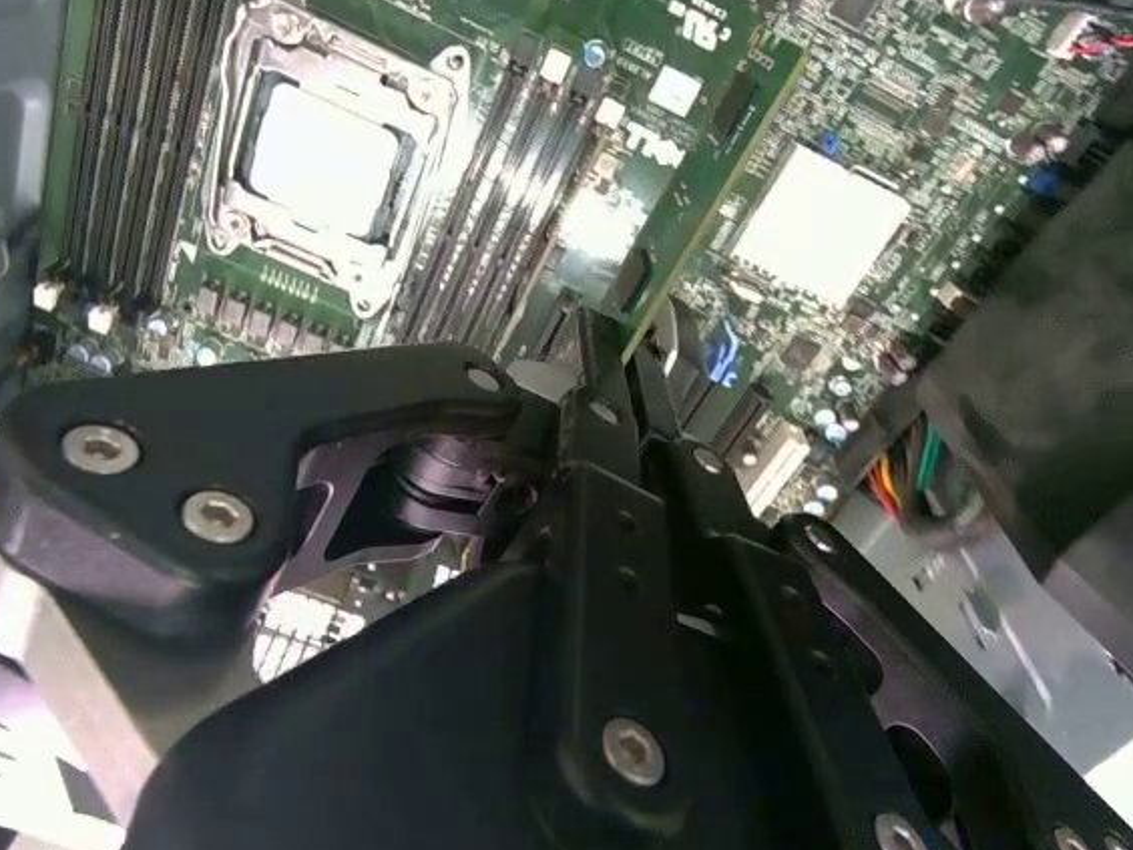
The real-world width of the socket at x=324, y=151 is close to 3.0 inches.
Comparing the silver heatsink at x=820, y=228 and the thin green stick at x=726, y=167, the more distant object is the silver heatsink.
